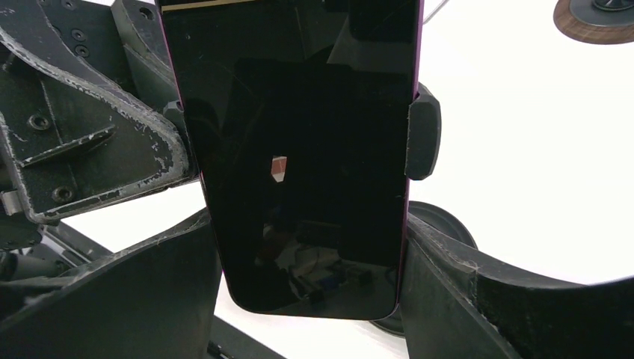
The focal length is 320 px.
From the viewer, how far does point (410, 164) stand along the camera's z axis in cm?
9.5

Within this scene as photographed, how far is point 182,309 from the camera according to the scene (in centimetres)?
10.3

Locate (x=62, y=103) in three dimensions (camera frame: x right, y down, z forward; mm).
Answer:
(-99, -29, 125)

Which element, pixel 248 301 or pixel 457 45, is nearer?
pixel 248 301

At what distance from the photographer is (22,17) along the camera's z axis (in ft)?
0.391

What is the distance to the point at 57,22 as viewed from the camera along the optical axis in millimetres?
135

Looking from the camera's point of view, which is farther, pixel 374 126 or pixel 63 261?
pixel 63 261

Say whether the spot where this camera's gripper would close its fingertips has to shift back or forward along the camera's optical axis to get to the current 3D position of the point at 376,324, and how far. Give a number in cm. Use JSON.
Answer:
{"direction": "forward", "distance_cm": 11.3}

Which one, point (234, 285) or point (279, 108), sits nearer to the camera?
point (279, 108)

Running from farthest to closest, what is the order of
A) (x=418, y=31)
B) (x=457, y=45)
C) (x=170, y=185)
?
1. (x=457, y=45)
2. (x=170, y=185)
3. (x=418, y=31)

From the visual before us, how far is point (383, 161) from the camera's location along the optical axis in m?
0.096

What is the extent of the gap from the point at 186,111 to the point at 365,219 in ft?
0.211

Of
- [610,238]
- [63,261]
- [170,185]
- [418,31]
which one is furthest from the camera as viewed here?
[63,261]

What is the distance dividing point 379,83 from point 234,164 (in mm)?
49

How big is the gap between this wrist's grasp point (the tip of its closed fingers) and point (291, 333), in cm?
18.4

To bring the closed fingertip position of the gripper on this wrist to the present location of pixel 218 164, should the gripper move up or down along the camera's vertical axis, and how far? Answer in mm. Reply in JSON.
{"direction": "up", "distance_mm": 23}

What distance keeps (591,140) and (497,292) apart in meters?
0.281

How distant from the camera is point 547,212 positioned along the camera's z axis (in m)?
0.254

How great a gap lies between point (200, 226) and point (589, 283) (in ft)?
0.889

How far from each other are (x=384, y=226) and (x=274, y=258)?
4.1 centimetres

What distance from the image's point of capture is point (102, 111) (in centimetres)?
11.4

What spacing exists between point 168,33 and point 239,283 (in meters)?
0.088

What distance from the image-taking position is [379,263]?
0.369 ft

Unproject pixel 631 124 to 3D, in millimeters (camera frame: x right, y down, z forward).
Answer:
(259, -44, 261)

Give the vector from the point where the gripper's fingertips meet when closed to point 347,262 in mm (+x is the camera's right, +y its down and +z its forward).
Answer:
(14, 11, -35)

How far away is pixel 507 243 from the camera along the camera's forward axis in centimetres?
25.5

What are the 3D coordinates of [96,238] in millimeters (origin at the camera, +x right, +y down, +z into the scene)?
(-314, 86, 459)
